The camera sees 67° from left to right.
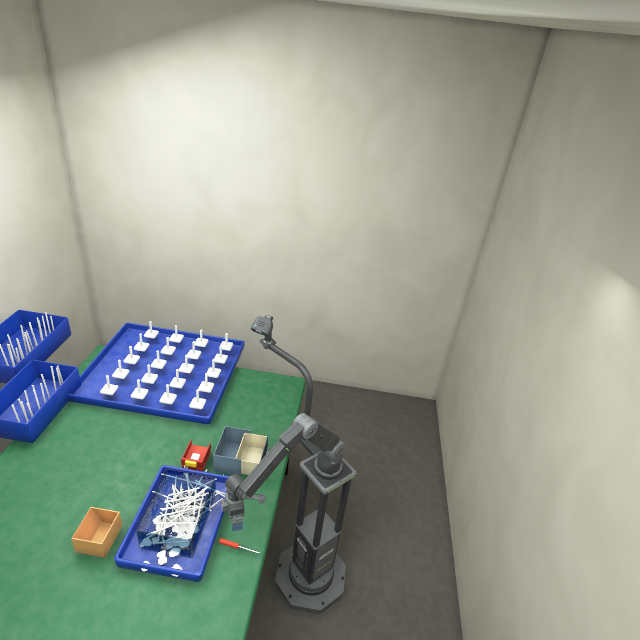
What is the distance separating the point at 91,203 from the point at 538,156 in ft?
9.580

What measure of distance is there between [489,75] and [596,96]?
0.950 m

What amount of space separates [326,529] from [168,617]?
90.1 centimetres

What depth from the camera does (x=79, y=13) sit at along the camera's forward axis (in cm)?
278.4

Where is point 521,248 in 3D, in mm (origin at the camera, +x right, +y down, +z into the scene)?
(1044, -370, 2480)

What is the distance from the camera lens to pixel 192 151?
313.2 cm

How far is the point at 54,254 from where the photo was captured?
3.311 m

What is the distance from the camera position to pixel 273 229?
3354mm

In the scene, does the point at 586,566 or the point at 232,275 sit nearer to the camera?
the point at 586,566

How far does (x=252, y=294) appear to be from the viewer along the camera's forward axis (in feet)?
12.015

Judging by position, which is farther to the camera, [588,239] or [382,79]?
[382,79]

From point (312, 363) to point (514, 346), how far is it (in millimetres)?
1898

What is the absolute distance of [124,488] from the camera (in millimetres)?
2110

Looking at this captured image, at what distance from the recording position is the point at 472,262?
3.297m

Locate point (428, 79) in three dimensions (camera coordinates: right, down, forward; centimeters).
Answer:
(62.1, -137.6, 273.8)

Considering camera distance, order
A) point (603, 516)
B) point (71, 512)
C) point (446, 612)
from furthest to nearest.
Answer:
point (446, 612)
point (71, 512)
point (603, 516)

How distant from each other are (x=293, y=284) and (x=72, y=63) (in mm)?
1964

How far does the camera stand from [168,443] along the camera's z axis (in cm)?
234.3

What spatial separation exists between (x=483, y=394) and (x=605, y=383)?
124.3 centimetres

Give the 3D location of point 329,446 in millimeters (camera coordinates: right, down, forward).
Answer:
(40, 526, 1990)

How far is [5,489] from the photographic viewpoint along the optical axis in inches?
80.68

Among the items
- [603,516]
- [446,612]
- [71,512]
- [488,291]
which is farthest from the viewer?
[488,291]

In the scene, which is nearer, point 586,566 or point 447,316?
point 586,566
